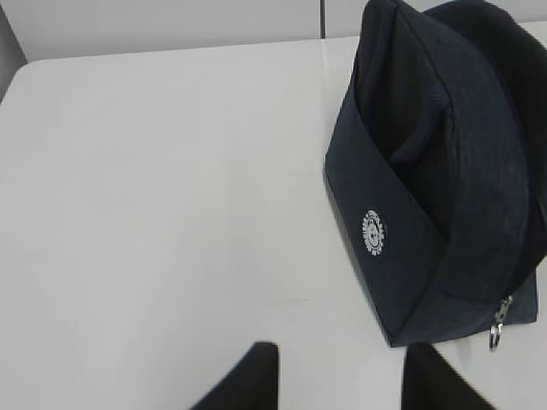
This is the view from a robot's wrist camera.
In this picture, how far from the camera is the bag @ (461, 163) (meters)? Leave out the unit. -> 0.261
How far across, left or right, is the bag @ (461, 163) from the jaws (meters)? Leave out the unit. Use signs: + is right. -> 0.063
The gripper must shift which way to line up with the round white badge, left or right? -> right
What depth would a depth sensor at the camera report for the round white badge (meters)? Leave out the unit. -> 0.386
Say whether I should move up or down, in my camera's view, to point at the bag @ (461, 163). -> up
